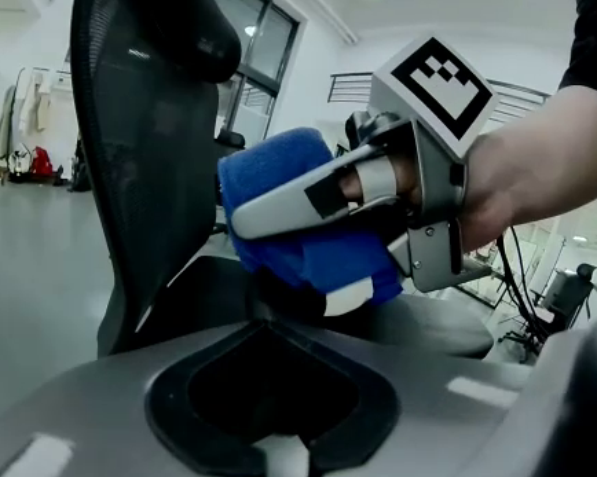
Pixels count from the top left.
Compared with pixel column 273, row 48, is the blue cloth at column 333, row 259 closer to the camera? Write 1 for yes and 0 for no.
1
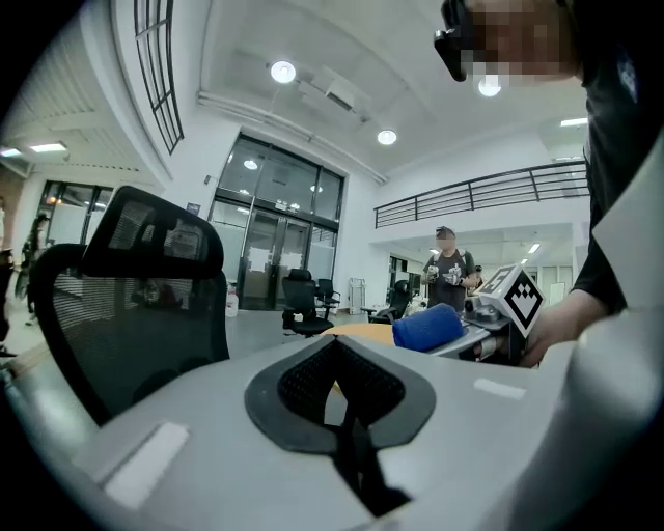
Compared with pixel column 357, row 296, is the cloth at column 427, row 327 closer to the camera? Write 1 for yes and 0 for no.
1
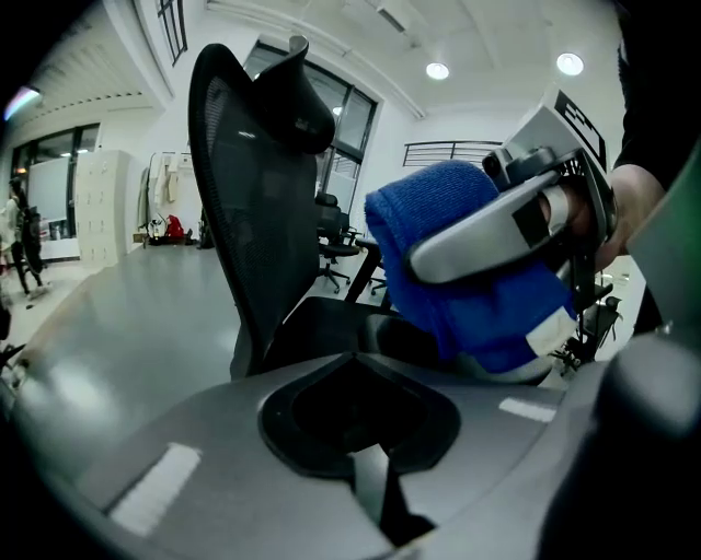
Compared with pixel column 422, row 272, is pixel column 209, row 275 closer to the camera? Write 1 for yes and 0 for no.
0
